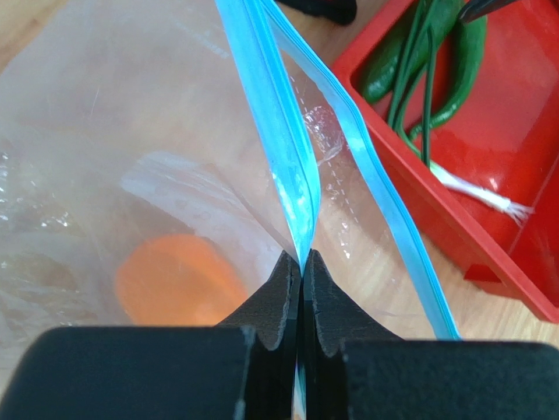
how far away is point 142,247 from point 36,146
(in m) No need to be exact.
=> Approx. 0.10 m.
Estimate depth: point 351,200. (in m) No need to be exact.
=> Approx. 0.34 m.
how far away is point 116,144 from the camera in this shot
(in m) No need to be exact.
=> Approx. 0.28 m.
